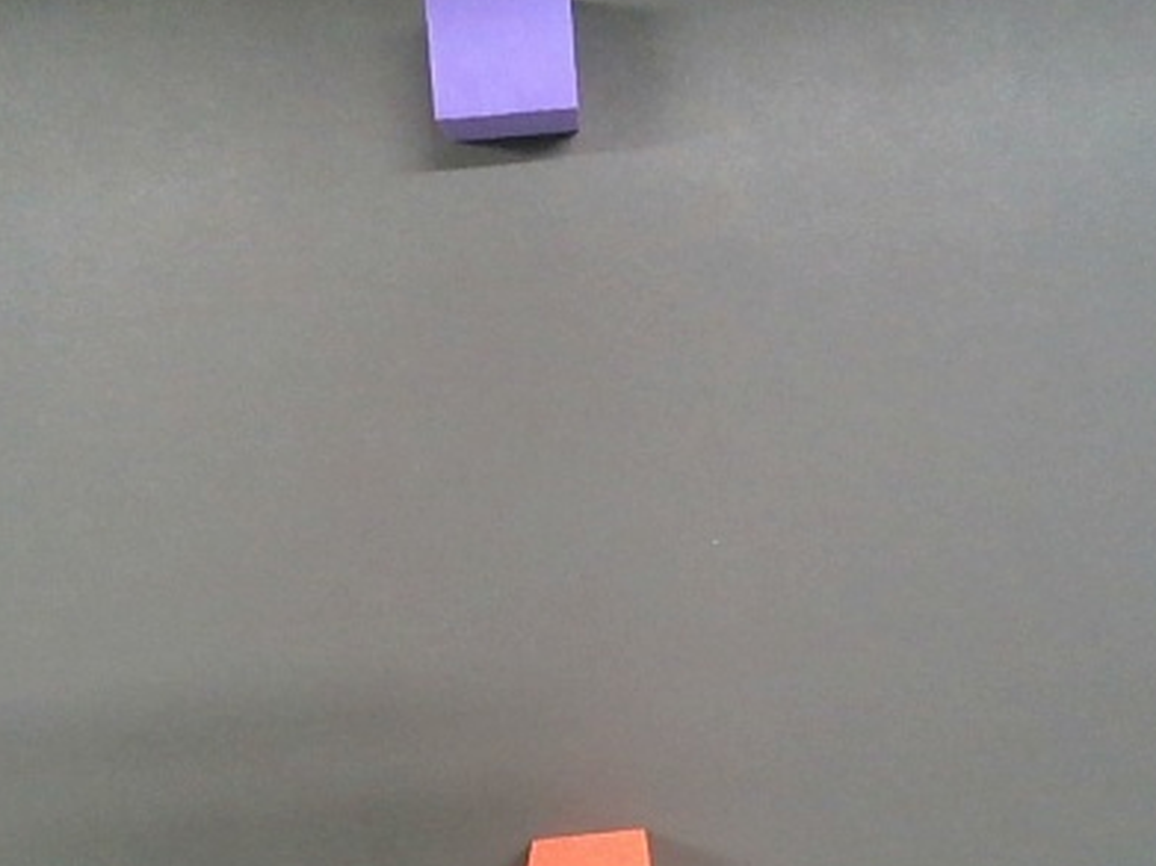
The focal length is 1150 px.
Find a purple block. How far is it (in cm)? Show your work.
Location: (501, 51)
Endpoints: (429, 57), (570, 46)
Size in the image = √((570 - 429)² + (57 - 46)²) = 141 px
True size ≈ 6.0 cm
Depth = focal length · true size / size in the image = 1150 · 6.0 / 141 = 48.9 cm
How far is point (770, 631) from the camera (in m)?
0.573
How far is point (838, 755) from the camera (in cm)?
58.3
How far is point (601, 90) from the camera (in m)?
0.533
